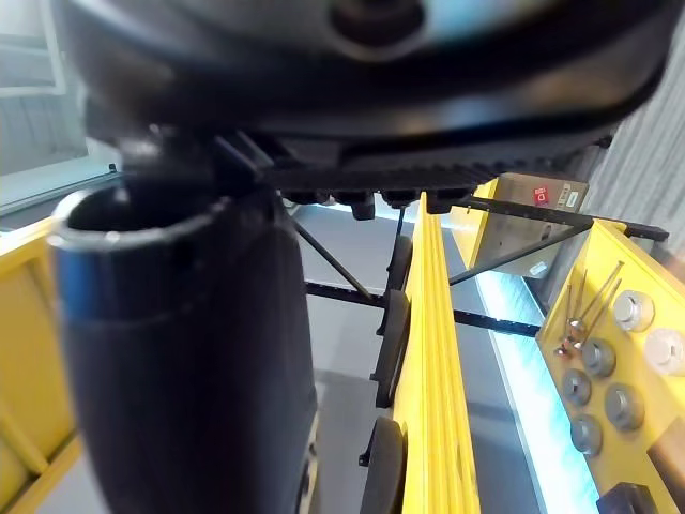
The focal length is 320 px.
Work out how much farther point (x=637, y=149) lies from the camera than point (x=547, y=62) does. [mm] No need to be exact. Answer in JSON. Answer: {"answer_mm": 1175}
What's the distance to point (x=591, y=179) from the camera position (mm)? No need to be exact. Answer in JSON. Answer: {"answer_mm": 1496}
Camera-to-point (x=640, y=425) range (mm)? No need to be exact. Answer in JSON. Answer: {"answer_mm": 692}
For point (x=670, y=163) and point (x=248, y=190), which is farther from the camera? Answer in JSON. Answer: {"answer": "point (x=670, y=163)"}
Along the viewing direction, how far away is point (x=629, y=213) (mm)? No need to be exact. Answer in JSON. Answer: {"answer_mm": 1206}
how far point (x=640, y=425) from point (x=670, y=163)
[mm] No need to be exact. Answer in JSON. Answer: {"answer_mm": 874}
